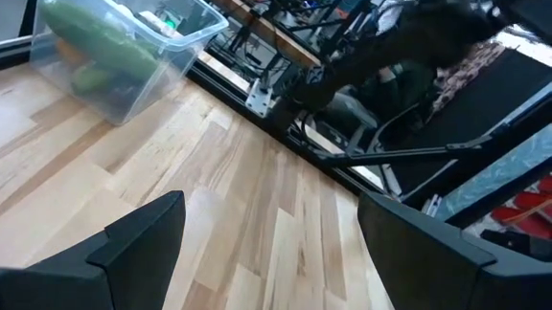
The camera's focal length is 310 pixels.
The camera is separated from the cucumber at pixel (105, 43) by 362 mm.
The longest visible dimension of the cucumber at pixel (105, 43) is 153 mm.
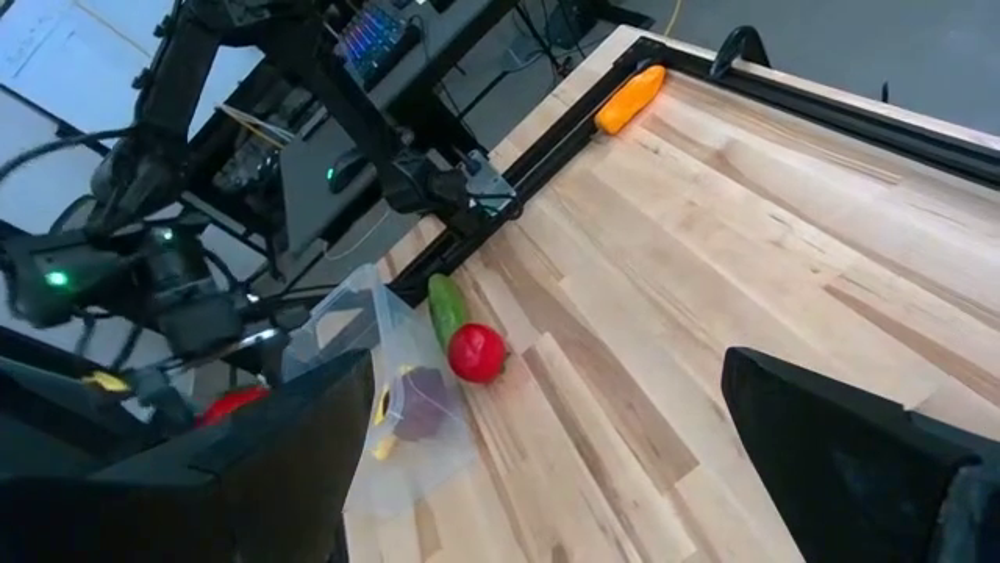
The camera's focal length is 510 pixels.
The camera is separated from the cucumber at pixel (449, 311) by 679 mm.
